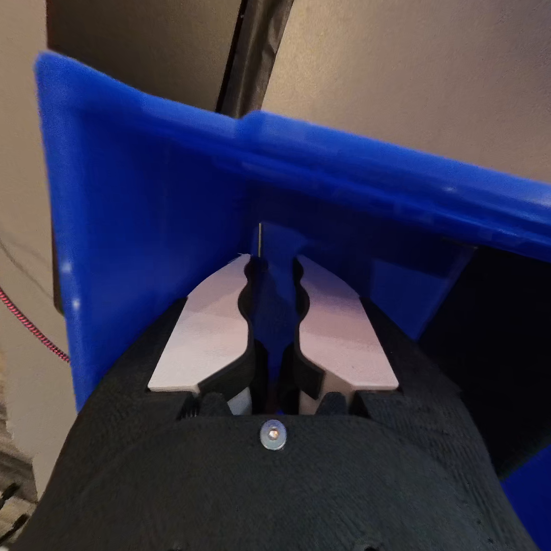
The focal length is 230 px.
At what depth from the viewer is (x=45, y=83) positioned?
1.43 inches

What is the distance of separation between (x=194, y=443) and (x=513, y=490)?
28.8 centimetres

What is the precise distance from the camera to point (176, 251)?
3.41 inches

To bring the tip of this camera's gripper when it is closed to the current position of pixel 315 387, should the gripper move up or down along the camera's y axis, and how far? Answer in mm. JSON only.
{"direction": "down", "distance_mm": 44}

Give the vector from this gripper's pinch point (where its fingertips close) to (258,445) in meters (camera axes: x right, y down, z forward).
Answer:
(-0.003, 0.045, -0.096)

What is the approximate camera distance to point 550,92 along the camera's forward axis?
0.339 feet

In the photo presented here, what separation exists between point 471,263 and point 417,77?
0.320 feet

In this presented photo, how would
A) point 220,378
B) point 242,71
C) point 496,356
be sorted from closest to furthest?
point 220,378
point 496,356
point 242,71

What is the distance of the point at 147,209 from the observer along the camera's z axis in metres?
0.065

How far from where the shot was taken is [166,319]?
83mm

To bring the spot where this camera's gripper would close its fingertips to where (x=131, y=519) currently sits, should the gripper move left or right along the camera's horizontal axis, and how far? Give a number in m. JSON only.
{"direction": "left", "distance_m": 0.024}

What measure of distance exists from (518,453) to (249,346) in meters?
0.100

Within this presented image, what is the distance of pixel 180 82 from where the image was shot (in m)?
0.121

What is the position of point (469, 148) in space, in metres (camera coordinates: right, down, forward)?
(0.097, -0.063, 0.115)

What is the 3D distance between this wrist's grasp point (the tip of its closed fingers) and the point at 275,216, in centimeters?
2.6

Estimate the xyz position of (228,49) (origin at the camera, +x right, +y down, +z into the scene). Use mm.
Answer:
(-23, -111, 113)

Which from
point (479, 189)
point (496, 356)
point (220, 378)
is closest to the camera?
point (479, 189)

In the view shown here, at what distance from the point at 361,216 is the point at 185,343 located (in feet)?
0.369

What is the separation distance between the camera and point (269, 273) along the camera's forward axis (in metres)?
0.155

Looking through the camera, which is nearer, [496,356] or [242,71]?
[496,356]

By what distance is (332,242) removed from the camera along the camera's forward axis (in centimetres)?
14.1

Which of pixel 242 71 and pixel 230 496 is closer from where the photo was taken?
pixel 230 496

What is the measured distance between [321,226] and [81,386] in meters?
0.126

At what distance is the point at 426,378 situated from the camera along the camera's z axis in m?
0.064

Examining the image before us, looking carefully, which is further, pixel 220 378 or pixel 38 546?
pixel 220 378

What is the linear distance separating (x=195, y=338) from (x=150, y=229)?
3.7 cm

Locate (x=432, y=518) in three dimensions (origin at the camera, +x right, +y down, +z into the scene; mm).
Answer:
(26, 41, 39)
